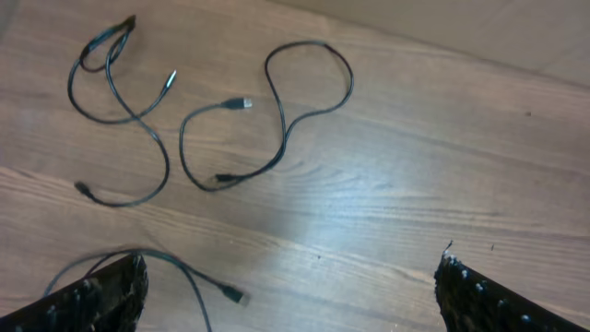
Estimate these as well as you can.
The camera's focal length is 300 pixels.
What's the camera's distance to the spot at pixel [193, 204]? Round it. 45 centimetres
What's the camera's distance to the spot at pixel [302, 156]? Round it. 47 centimetres
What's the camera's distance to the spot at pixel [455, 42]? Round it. 49 centimetres
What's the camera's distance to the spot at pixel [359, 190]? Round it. 47 centimetres
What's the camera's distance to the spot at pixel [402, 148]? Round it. 48 centimetres
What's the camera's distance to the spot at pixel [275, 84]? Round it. 48 centimetres
